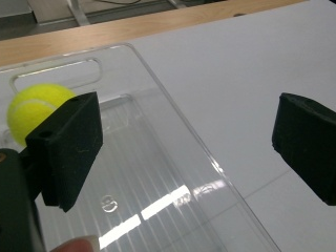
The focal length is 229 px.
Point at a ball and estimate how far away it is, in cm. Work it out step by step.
Pixel: (35, 107)
Opposite edges: (10, 130), (55, 84)
Size in the image = √((55 − 10)² + (130 − 84)²) = 64 px
Physical size ≈ 5.2 cm
Distance from the camera = focal length × physical size ÷ size in the image = 229 × 5.2 ÷ 64 = 18.6 cm
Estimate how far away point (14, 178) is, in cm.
5.9
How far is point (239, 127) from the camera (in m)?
0.286
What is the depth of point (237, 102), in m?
0.313
